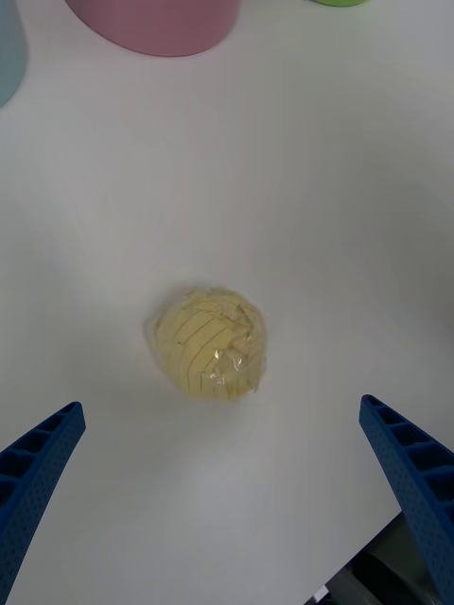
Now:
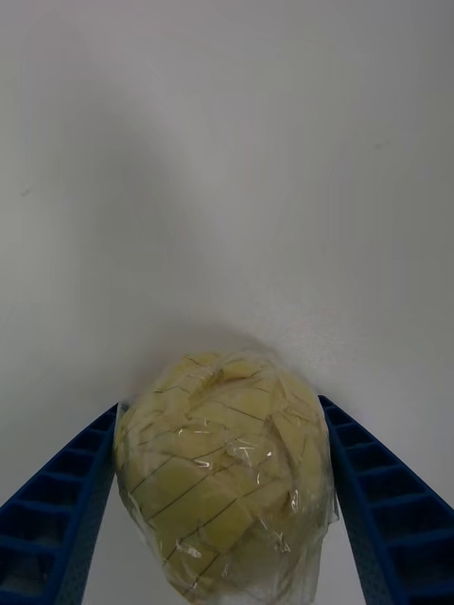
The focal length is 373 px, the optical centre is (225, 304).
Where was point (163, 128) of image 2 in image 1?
[179, 181]
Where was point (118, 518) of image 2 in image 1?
[138, 393]
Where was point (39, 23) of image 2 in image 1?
[114, 118]
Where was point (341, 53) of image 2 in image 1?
[275, 158]
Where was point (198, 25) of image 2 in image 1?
[201, 133]
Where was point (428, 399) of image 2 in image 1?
[315, 337]
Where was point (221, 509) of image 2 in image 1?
[220, 332]
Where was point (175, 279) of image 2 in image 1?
[181, 260]
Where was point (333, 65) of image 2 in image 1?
[270, 164]
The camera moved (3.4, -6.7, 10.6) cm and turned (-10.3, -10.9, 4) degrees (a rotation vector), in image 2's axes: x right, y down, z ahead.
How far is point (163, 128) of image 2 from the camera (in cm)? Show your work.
Same point in image 1: (179, 181)
Lens distortion: small
Corrected for the turn = (179, 181) rotated by (10.3, 10.9, -4) degrees = (238, 104)
Shift in x = 238 − 163 = 75 px
Pixels from centre = 238 − 225 = 13 px
Depth = (focal length × move right − pixels from centre × move ahead) / shift = (373 × 3.4 − 13 × 10.6) / 75 = (1268.2 − 137.8) / 75 = 1130.4 / 75 = 15.1 cm
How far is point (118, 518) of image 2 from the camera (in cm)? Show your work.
Same point in image 1: (138, 393)
Lens distortion: small
Corrected for the turn = (138, 393) rotated by (10.3, 10.9, -4) degrees = (216, 326)
Shift in y = 326 − 518 = -192 px
Pixels from centre = 326 − 304 = 22 px
Depth = (focal length × move down − pixels from centre × move ahead) / shift = (373 × (-6.7) − 22 × 10.6) / (-192) = (-2499.1 − 233.2) / (-192) = -2732.3 / (-192) = 14.2 cm
